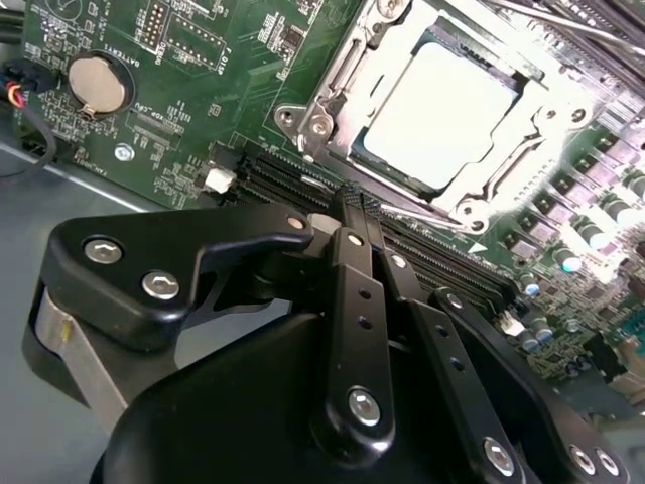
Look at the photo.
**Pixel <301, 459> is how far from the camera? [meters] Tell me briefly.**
The range from the camera to pixel <301, 459> is 0.058 meters.

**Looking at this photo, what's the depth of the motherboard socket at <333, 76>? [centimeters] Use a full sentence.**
From the viewpoint of this photo, the motherboard socket at <333, 76> is 14.0 centimeters away.

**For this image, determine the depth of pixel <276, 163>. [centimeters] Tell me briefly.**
The camera is separated from pixel <276, 163> by 16.1 centimeters.

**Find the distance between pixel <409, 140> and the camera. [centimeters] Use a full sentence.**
Relative to the camera, pixel <409, 140> sits at a depth of 14.8 centimeters.

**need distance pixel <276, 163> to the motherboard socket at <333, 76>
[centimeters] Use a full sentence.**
In the real scene, pixel <276, 163> and the motherboard socket at <333, 76> are separated by 4.1 centimeters, point to point.

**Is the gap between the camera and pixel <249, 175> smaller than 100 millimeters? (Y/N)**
N.

